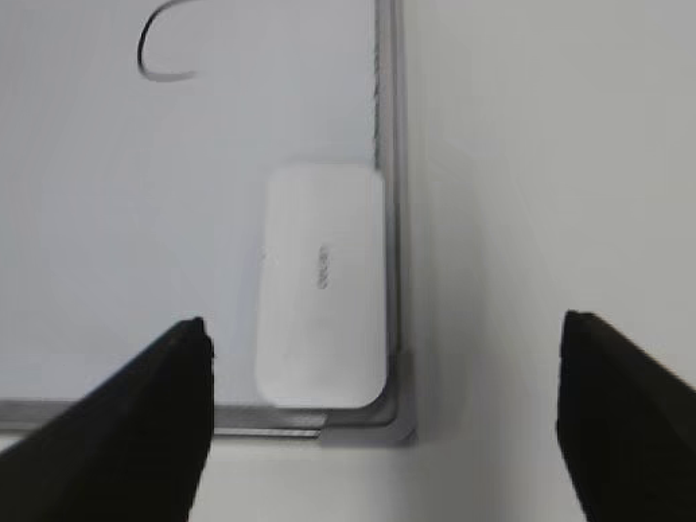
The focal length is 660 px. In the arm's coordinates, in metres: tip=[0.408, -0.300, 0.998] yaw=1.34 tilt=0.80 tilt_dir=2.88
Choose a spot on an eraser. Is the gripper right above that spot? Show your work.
Eraser: pixel (322, 284)
Going straight down, the gripper lands at: (365, 433)
Gap right in the image: about -0.022 m
Gap up in the image: about 0.072 m
Image right, in the arm's axes = (cos(yaw), sin(yaw)) = (cos(1.34), sin(1.34)) = (0.229, 0.973)
Image up, in the arm's axes = (-sin(yaw), cos(yaw)) = (-0.973, 0.229)
Move = gap right * image right + gap up * image up = -0.022 * (0.229, 0.973) + 0.072 * (-0.973, 0.229) = (-0.075, -0.005) m
Goal = tip + move = (0.408, -0.300) + (-0.075, -0.005) = (0.333, -0.305) m
Length of the move = sqrt((-0.075)^2 + (-0.005)^2) = 0.075 m
Lined up (within 0.02 m)? 0.075 >= 0.02, so no
